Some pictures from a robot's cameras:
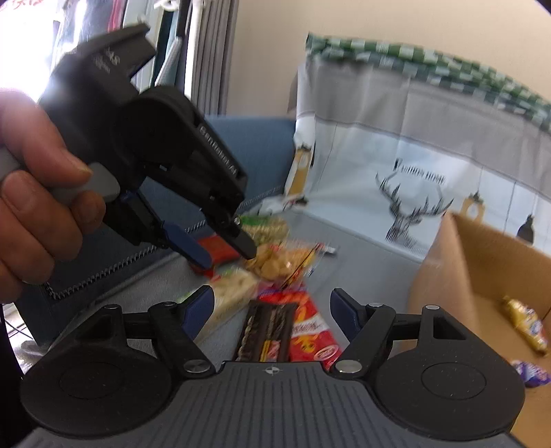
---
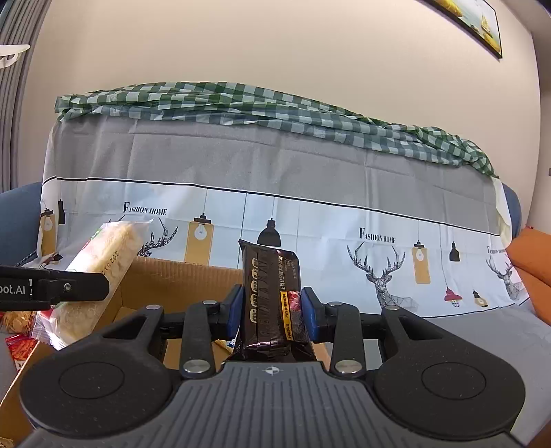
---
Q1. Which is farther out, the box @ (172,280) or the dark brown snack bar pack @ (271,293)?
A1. the box

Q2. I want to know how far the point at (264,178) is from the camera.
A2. 63.6 centimeters

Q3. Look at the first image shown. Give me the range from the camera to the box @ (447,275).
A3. 18.7 centimeters

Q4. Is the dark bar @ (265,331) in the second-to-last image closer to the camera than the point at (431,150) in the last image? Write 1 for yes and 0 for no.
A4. 1

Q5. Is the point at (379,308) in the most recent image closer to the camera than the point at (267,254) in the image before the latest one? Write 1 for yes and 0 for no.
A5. 0

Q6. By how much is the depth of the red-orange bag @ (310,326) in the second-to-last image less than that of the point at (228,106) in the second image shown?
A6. 34.4 centimeters

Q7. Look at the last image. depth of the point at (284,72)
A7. 73.2 centimeters

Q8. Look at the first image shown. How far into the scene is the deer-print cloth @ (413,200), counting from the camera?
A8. 50.6 centimeters

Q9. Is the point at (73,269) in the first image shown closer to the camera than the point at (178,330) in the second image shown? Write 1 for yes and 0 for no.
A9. 0

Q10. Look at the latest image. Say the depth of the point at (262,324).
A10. 10.9 centimeters

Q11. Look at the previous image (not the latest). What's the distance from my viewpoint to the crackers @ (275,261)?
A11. 30.4 centimeters

